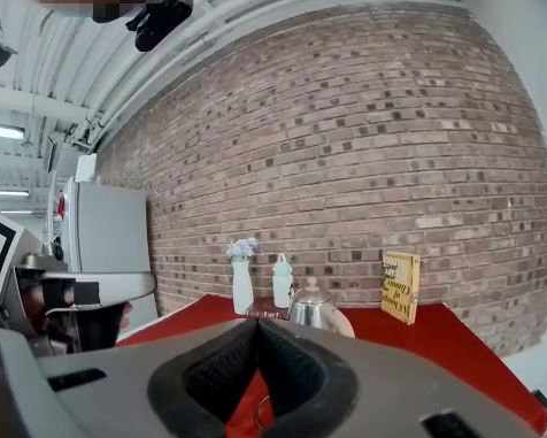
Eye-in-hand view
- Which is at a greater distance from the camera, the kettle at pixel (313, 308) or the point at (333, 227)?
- the point at (333, 227)
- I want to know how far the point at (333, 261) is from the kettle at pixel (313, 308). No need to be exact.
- 0.38 m
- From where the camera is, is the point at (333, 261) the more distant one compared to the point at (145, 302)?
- no
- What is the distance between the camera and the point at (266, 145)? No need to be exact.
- 0.84 m
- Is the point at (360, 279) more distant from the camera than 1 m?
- no
